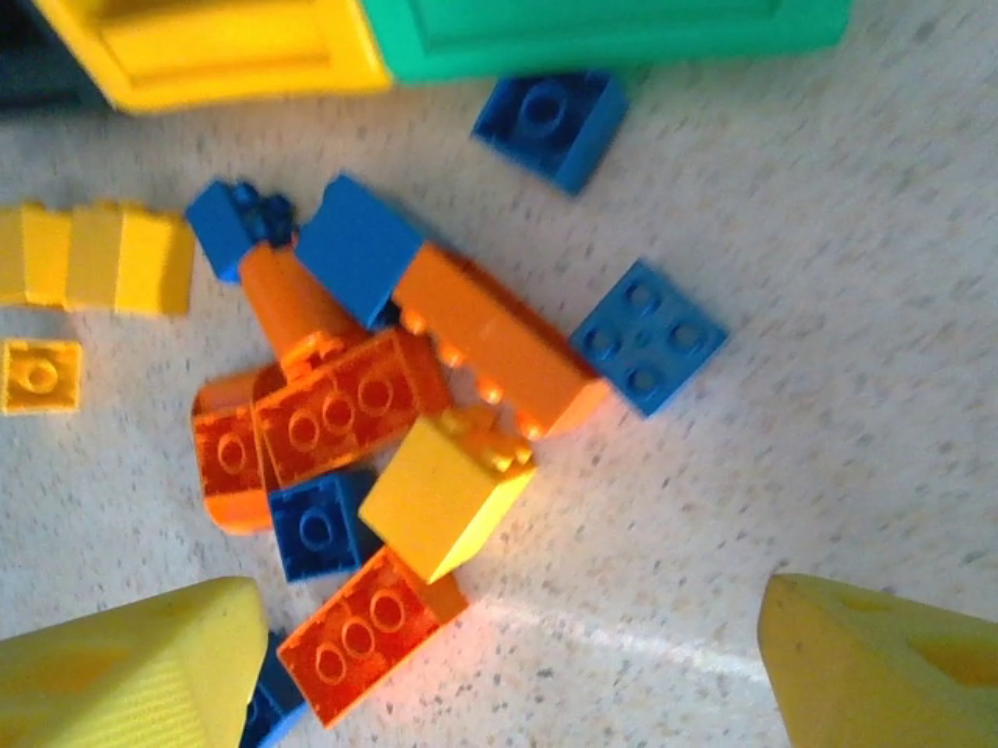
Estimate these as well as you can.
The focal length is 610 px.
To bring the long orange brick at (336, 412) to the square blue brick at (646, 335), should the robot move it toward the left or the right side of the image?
Right.
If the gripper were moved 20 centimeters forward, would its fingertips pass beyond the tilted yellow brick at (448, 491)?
Yes.
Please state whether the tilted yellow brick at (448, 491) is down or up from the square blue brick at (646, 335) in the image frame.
Down.
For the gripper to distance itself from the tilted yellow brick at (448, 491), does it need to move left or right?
Right.
